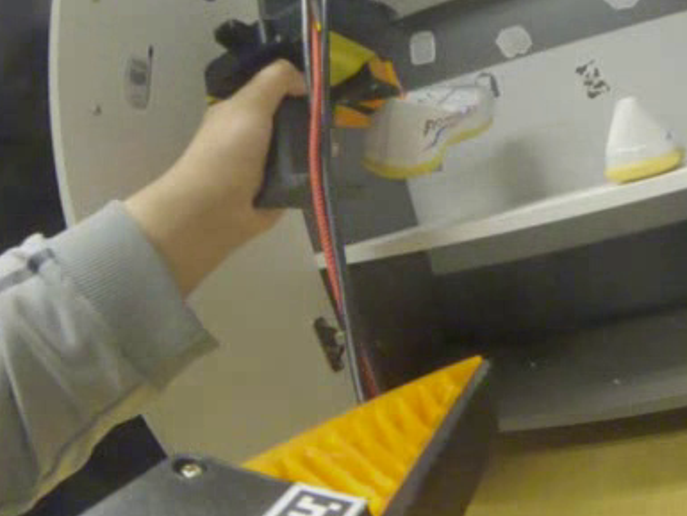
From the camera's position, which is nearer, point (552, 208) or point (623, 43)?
point (552, 208)

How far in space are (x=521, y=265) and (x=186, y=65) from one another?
493 mm

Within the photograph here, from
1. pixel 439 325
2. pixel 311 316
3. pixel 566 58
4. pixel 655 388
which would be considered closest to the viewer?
pixel 655 388

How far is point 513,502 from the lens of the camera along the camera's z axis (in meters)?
0.557

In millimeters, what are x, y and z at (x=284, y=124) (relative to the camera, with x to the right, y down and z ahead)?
(-36, -80, 316)

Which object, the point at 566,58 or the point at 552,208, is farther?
the point at 566,58

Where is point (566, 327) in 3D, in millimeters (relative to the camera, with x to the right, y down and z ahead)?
(275, 106, 689)

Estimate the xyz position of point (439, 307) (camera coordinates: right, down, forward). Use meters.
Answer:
(0.131, 0.078, 0.794)

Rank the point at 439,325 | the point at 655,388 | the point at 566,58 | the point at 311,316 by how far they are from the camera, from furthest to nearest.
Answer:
the point at 439,325 → the point at 566,58 → the point at 311,316 → the point at 655,388

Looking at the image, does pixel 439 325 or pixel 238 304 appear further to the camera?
pixel 439 325

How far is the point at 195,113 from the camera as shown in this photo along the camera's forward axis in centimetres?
48.0

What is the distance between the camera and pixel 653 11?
1.845 feet

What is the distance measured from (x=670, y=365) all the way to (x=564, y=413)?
0.369 ft

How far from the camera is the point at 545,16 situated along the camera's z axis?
0.647 meters

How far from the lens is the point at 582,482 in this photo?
53.7cm

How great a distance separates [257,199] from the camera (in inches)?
12.58

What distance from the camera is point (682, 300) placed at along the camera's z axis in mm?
606

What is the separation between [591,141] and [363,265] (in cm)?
33.6

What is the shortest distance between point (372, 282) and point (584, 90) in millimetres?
382

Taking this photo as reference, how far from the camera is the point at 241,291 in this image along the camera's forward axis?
492 millimetres

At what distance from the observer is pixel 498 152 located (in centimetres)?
72.8

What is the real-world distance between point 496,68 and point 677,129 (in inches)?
10.26

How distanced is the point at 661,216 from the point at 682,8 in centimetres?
30.7
